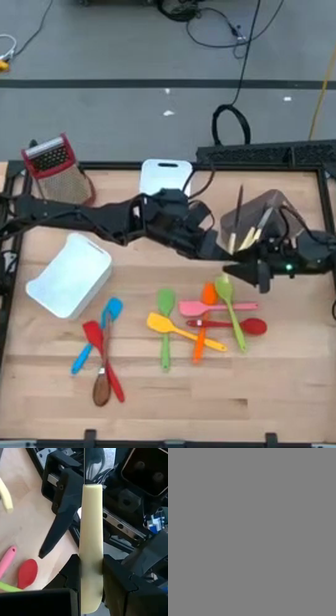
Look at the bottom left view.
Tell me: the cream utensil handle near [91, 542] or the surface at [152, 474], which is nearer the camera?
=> The cream utensil handle near [91, 542].
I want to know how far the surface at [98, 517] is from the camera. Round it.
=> Around 0.10 m.
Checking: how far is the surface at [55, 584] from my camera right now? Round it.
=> Around 0.06 m.
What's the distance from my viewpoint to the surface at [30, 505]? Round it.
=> Around 0.35 m.
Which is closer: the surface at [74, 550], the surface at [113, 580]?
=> The surface at [113, 580].
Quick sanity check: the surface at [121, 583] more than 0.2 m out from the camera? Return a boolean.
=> False
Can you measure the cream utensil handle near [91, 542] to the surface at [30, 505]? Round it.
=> Around 0.29 m.
